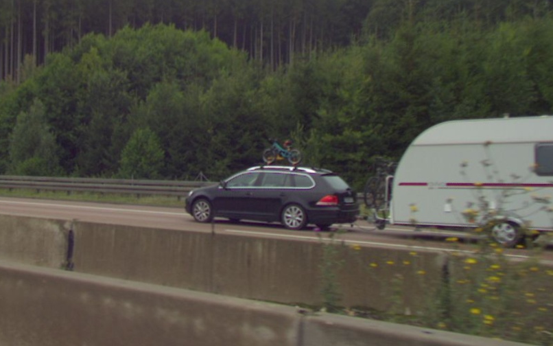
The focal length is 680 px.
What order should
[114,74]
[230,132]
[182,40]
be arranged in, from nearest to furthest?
[230,132], [114,74], [182,40]

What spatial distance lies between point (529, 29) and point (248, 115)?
20.3m

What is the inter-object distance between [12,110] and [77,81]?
6334 millimetres

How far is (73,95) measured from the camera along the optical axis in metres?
57.6

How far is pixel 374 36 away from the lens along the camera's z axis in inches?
2059

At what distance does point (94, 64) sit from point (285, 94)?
19.3 m

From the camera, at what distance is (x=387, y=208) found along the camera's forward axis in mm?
15229

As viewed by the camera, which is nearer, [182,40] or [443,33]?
[443,33]

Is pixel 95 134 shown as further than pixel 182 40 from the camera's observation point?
No

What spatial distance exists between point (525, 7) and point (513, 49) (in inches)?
339

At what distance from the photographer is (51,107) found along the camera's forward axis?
55824 millimetres

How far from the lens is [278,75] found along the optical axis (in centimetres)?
5667

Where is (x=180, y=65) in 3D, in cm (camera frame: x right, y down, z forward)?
(-871, -956, 6214)

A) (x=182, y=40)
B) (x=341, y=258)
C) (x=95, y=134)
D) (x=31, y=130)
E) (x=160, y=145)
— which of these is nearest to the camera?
(x=341, y=258)

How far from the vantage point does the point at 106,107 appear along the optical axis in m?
48.3

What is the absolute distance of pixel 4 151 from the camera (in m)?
57.1

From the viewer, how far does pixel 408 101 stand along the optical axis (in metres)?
38.2

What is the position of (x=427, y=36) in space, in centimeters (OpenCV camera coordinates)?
(812, -740, 4049)

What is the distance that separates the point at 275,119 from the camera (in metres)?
43.8

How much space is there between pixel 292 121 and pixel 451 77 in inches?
398

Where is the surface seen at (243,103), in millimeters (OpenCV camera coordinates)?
(-2077, -4146, 42504)

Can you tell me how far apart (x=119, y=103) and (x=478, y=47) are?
26042mm

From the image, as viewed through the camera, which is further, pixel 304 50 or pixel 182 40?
pixel 182 40
